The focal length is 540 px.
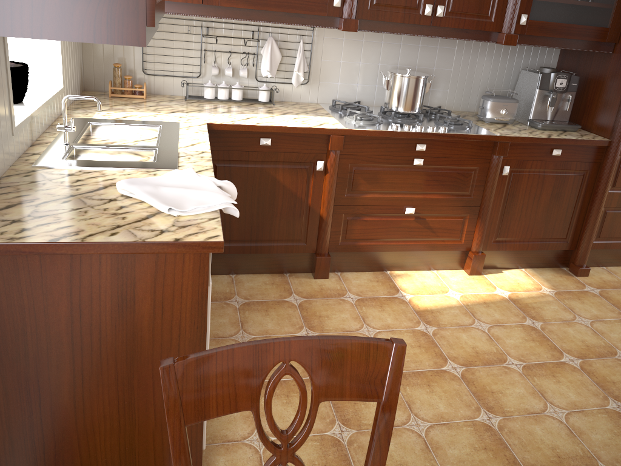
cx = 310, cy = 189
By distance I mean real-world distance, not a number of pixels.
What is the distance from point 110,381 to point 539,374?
68.1 inches

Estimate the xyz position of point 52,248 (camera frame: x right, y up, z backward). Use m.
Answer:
(-0.59, -0.13, -1.22)

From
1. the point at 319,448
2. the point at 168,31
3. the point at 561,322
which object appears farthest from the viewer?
the point at 168,31

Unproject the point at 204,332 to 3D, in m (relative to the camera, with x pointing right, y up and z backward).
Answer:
(-0.27, -0.37, -1.39)

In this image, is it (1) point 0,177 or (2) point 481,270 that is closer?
(1) point 0,177

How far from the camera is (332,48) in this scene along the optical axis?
304 centimetres

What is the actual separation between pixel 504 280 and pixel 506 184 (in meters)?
0.54

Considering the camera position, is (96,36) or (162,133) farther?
(162,133)

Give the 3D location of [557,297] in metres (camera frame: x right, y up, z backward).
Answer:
(1.33, -0.58, -2.88)

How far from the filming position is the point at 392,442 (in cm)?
182

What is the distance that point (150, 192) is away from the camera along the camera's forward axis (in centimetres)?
147

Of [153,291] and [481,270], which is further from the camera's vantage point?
[481,270]

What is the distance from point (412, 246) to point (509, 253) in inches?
24.9

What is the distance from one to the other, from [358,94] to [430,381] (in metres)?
1.69

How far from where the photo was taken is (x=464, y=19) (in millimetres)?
2662

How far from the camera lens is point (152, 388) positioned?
1.41 metres

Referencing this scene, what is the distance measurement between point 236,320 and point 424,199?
1.16 m

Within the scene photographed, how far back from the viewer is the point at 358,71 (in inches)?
123

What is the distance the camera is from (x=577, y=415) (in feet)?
6.66

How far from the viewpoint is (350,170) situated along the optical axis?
2.70 m

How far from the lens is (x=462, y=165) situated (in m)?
2.82

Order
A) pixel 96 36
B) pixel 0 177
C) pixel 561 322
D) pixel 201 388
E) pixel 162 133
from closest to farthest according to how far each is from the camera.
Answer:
pixel 201 388, pixel 96 36, pixel 0 177, pixel 162 133, pixel 561 322

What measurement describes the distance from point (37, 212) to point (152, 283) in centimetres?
35
